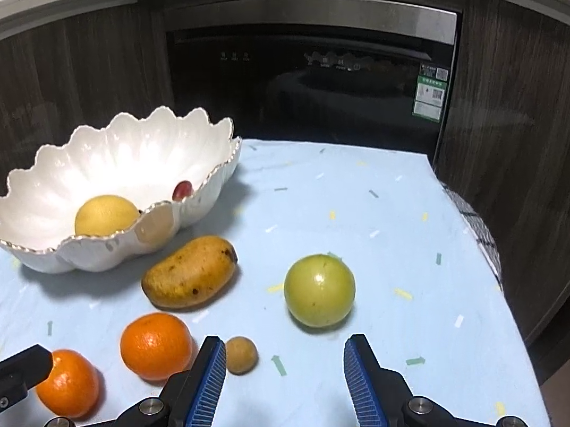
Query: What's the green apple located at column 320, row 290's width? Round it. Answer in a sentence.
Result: The width across the green apple located at column 320, row 290 works out to 5 centimetres.
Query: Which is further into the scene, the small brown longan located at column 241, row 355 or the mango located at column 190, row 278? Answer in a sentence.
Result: Of the two, the small brown longan located at column 241, row 355 and the mango located at column 190, row 278, the farther is the mango.
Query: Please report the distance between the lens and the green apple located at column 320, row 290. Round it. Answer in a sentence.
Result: The green apple located at column 320, row 290 is at a depth of 20 centimetres.
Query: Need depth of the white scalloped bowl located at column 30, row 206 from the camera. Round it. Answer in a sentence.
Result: In camera coordinates, the white scalloped bowl located at column 30, row 206 has a depth of 29 centimetres.
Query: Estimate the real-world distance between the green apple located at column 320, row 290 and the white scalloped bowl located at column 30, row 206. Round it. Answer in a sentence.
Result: distance from the green apple located at column 320, row 290 to the white scalloped bowl located at column 30, row 206 is roughly 34 centimetres
